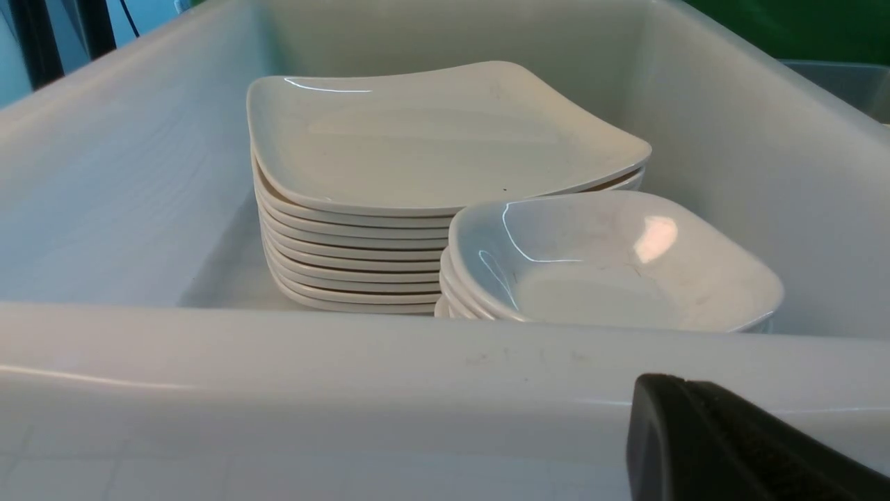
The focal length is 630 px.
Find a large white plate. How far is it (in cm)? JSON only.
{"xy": [427, 143], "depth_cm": 47.3}
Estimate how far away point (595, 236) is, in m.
0.316
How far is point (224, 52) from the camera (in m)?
0.492
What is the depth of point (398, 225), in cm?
34.3
